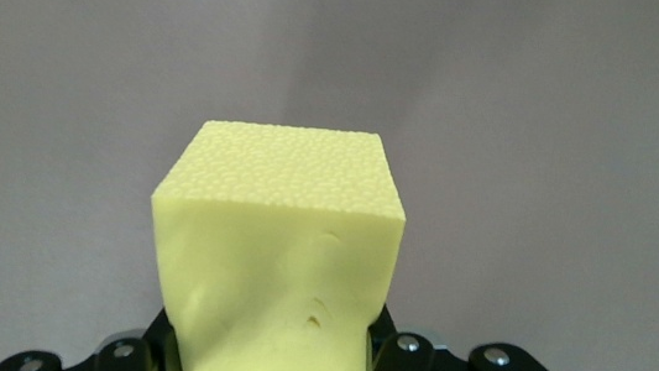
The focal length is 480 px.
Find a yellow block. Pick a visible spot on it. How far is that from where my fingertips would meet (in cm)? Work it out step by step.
Where the fingertips would meet: at (278, 299), depth ~ 16.4 cm
Yellow block: at (280, 219), depth ~ 11.6 cm
Forward = object depth - fingertip depth = 11.6 - 16.4 = -4.8 cm
Right of the fingertips ~ 0.4 cm
Down from the fingertips ~ -3.7 cm
Distance = sqrt(forward**2 + right**2 + down**2) = sqrt((-4.8)**2 + 0.4**2 + (-3.7)**2) = 6.1 cm
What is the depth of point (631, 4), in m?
0.27
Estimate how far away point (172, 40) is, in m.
0.25
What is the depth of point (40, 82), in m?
0.25
